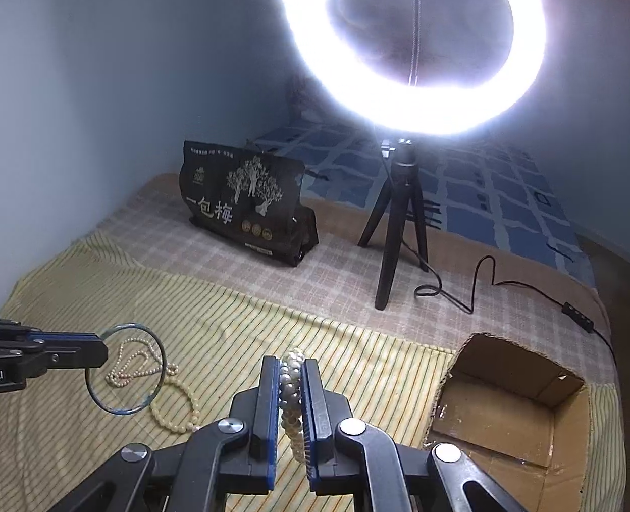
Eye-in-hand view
Judging by depth only, is the point at (377, 25) nearer to the viewer than the point at (525, 137)? Yes or no? Yes.
i need the depth for the point at (483, 146)
Tell me briefly. 1.073m.
The point at (378, 338) vs the point at (512, 288): is the first one farther from the camera? Yes or no? No.
Along the viewing direction, how far away is the point at (287, 365)? Answer in a sentence. It's 0.112m away.
What's the distance to the point at (486, 120) from the camera position? Answer in a sentence. The camera is 0.258m from the point at (486, 120).
Roughly how far is the point at (287, 365) from the point at (486, 120) in the actual scene? Tell me briefly. roughly 0.297m
